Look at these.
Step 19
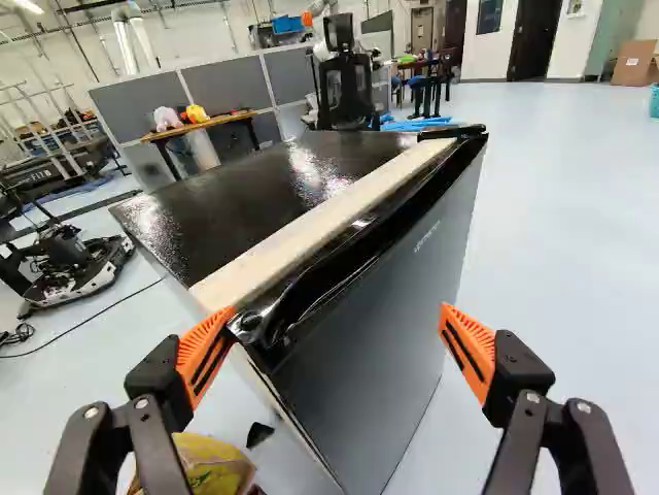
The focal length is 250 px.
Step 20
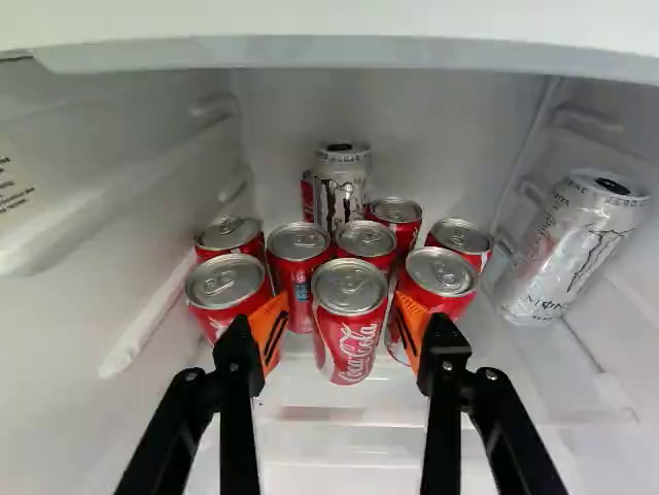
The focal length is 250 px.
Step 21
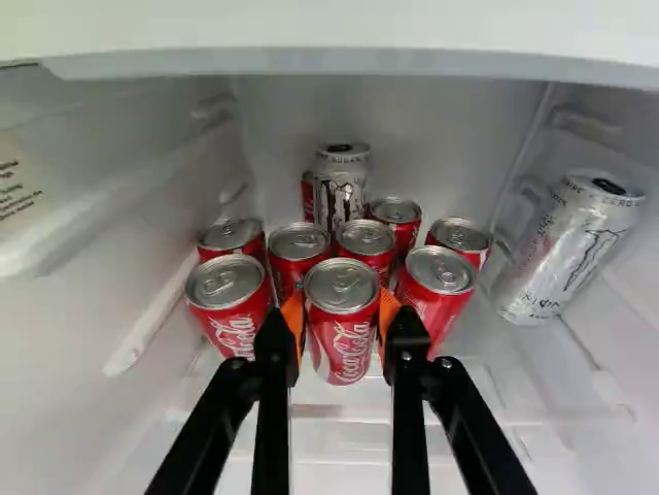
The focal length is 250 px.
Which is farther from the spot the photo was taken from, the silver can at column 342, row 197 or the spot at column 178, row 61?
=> the silver can at column 342, row 197
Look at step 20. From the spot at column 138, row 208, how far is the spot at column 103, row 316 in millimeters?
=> ~70 mm
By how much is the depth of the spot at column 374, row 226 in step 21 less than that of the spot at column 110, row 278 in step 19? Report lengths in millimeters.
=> 1400 mm
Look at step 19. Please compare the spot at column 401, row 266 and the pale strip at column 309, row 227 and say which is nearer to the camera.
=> the pale strip at column 309, row 227
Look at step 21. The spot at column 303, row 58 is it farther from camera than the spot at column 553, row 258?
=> no
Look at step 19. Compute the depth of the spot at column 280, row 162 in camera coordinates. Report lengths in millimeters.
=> ~426 mm
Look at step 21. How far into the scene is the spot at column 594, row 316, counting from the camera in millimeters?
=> ~237 mm
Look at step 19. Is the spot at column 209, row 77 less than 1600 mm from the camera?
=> no
